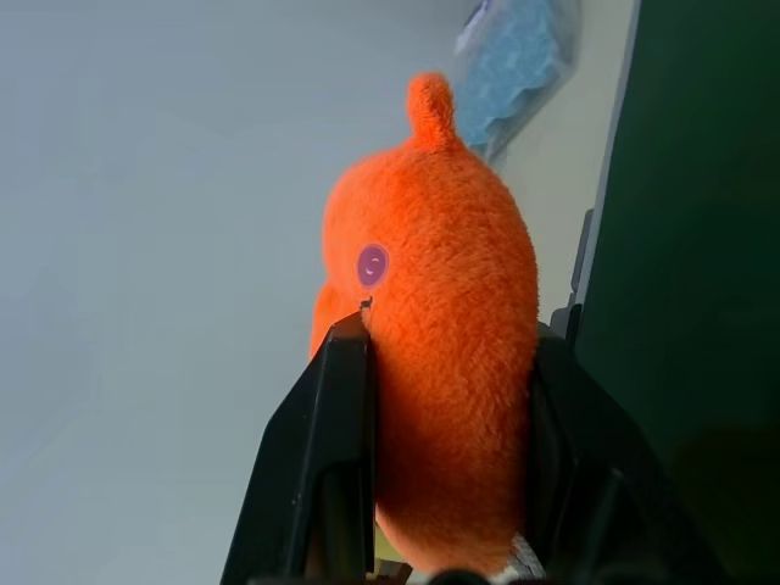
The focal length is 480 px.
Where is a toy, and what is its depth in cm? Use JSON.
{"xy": [427, 244], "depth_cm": 7.8}
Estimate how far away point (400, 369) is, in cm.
7.5
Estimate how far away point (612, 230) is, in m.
0.195
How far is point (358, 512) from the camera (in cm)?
6.4
